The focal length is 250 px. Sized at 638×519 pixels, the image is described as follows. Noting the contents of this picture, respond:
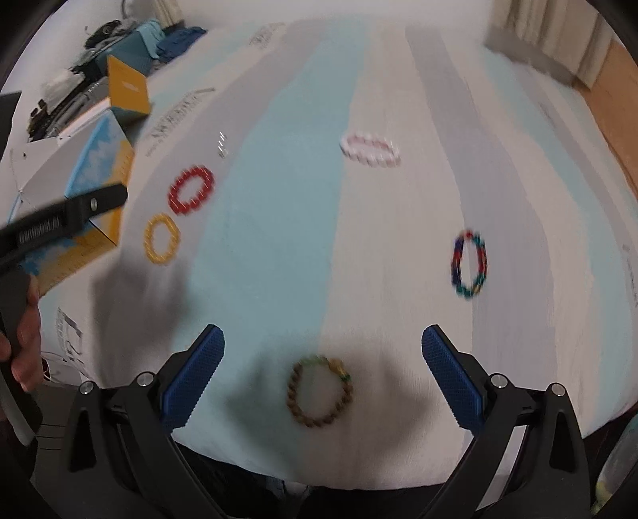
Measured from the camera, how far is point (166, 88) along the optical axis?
49.2cm

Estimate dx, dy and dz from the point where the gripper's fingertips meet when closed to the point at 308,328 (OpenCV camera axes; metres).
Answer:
(-0.016, 0.023, 0.082)

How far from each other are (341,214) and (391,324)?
0.12m

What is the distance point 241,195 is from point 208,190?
0.162 ft

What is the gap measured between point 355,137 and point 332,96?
0.16 m

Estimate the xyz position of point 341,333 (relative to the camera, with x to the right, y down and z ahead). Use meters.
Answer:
(0.014, 0.064, 0.208)

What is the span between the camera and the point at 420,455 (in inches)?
6.17

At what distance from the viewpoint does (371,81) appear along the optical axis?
42.2 centimetres

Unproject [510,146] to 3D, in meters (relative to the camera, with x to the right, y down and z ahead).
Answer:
(0.351, -0.216, 0.331)

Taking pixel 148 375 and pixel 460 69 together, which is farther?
pixel 460 69

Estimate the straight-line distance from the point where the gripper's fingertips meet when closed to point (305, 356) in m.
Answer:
0.09

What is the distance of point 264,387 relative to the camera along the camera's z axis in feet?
0.62

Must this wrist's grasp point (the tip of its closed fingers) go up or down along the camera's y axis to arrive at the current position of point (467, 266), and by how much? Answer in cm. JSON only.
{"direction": "up", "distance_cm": 3.0}

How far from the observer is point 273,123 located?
34.4cm

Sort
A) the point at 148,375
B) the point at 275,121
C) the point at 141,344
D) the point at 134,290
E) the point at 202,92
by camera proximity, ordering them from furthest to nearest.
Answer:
the point at 202,92
the point at 275,121
the point at 134,290
the point at 141,344
the point at 148,375

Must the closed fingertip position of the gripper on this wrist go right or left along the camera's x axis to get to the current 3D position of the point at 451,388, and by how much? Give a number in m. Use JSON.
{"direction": "right", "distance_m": 0.049}

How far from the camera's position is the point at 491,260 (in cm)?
23.2

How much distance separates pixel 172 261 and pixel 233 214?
0.294 ft

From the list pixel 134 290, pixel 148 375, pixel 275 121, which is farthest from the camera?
pixel 275 121

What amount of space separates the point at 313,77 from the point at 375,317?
50.8 centimetres

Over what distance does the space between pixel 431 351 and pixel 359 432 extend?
12.5 centimetres

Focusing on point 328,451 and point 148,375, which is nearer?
point 148,375

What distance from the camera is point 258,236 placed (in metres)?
0.25

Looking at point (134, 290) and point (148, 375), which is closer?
point (148, 375)

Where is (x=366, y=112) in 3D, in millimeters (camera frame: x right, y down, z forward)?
(70, -248, 357)

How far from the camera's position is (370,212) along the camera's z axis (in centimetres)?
25.9

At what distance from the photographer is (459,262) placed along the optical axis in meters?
0.23
